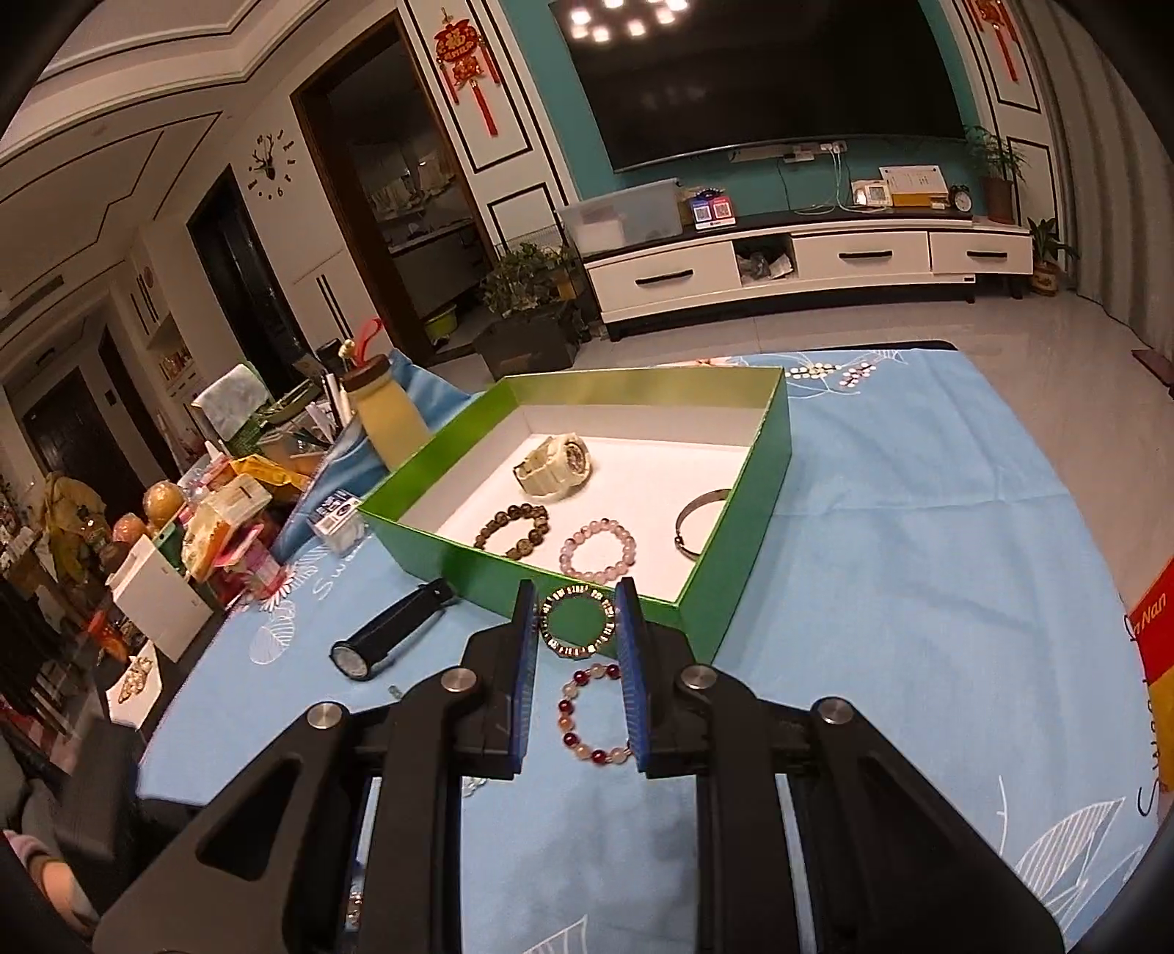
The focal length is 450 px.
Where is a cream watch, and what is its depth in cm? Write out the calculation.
Pixel: (556, 465)
Opposite edges: (520, 484), (586, 449)
Apparent size = √((586 − 520)² + (484 − 449)²) = 75 px
Real size ≈ 6.4 cm
Depth = focal length × real size ÷ apparent size = 450 × 6.4 ÷ 75 = 38.4 cm
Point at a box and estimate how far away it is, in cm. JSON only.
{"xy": [642, 213], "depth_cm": 154.0}
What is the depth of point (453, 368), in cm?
245.0
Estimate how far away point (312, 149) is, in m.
1.802
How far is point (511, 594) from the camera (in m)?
0.252
